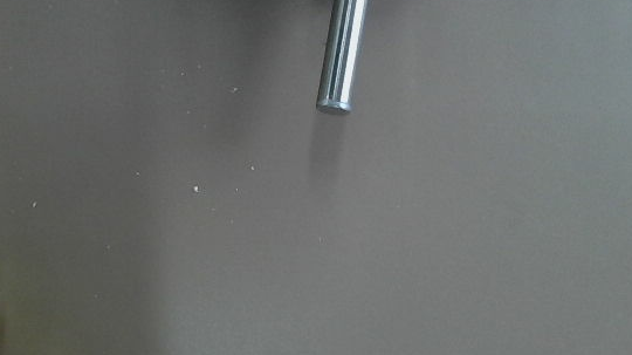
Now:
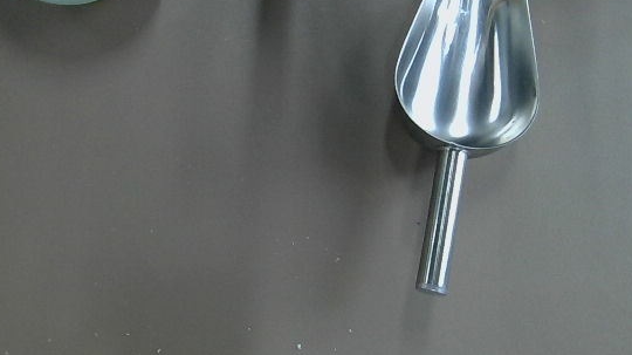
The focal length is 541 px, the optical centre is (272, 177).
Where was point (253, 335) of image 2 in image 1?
[143, 180]
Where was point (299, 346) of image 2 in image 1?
[195, 188]
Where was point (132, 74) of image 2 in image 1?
out of view
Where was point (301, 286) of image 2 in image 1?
[194, 122]
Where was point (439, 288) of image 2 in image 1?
[341, 104]
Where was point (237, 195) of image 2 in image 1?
[110, 19]
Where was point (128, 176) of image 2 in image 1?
out of view
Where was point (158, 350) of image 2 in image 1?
[34, 204]
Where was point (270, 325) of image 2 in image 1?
[162, 167]
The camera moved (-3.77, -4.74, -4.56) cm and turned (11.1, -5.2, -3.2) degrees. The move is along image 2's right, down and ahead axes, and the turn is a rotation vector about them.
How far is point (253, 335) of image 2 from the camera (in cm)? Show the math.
Same point in image 1: (143, 180)
Lens distortion: small
Corrected for the turn = (143, 180) rotated by (-11.1, 5.2, 3.2) degrees = (189, 279)
Parallax in x = 189 - 253 = -64 px
Pixels from centre = 189 - 272 = -83 px
Depth = (focal length * move right - pixels from centre * move ahead) / parallax = (541 * (-3.77) - (-83) * (-4.56)) / (-64) = (-2039.57 - 378.48) / (-64) = -2418.05 / (-64) = 37.8 cm
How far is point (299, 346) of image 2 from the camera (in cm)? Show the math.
Same point in image 1: (195, 188)
Lens distortion: small
Corrected for the turn = (195, 188) rotated by (-11.1, 5.2, 3.2) degrees = (240, 291)
Parallax in x = 240 - 299 = -59 px
Pixels from centre = 240 - 272 = -32 px
Depth = (focal length * move right - pixels from centre * move ahead) / parallax = (541 * (-3.77) - (-32) * (-4.56)) / (-59) = (-2039.57 - 145.92) / (-59) = -2185.49 / (-59) = 37.0 cm
